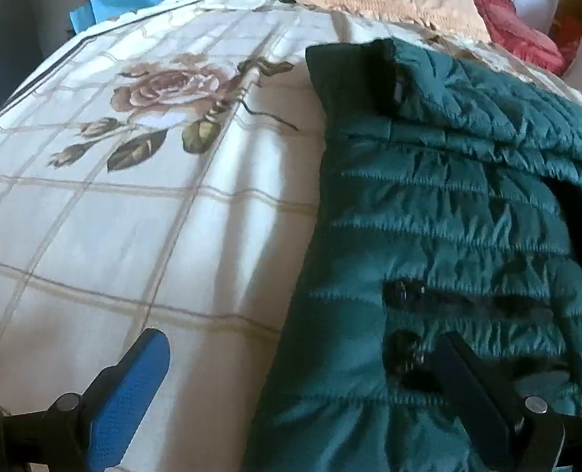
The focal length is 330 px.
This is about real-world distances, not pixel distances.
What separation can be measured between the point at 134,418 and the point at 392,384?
107mm

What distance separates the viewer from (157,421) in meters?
0.14

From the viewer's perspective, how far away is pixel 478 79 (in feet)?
0.87

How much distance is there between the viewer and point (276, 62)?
40.7 centimetres

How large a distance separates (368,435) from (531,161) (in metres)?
0.26

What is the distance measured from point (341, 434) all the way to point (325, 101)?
0.28 m

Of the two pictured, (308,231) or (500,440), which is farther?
(308,231)

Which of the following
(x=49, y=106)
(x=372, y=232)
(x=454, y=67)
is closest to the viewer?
(x=372, y=232)

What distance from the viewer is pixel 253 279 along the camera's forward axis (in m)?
0.20

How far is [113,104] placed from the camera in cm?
33.9

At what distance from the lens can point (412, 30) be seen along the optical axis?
59.8 centimetres

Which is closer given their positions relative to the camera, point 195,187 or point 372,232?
point 372,232

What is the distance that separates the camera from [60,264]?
19.6 cm

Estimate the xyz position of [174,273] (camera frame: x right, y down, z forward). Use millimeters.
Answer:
(-73, 23, 197)

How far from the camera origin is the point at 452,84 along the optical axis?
249 mm

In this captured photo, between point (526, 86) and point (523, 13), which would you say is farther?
point (523, 13)

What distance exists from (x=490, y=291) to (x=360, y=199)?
98 mm

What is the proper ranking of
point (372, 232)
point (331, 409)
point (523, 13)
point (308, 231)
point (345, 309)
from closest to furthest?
point (331, 409)
point (345, 309)
point (372, 232)
point (308, 231)
point (523, 13)

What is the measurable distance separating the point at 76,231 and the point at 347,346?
0.21m

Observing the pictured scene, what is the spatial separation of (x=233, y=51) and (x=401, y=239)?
40.7cm

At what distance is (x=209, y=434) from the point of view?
0.14m

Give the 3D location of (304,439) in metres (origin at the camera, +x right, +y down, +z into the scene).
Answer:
(0.005, 0.081, 0.115)

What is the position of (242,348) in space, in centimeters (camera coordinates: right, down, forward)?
(-2.6, 6.0, 16.9)
